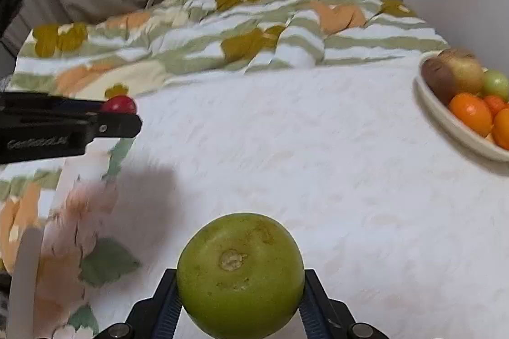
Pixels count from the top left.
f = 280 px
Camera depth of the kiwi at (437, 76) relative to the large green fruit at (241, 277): farther.
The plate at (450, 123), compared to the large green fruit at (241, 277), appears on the right side in the image.
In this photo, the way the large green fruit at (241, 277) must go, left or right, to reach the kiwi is right.
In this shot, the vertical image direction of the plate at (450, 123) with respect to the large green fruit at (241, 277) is up.
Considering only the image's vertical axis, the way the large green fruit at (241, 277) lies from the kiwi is down.
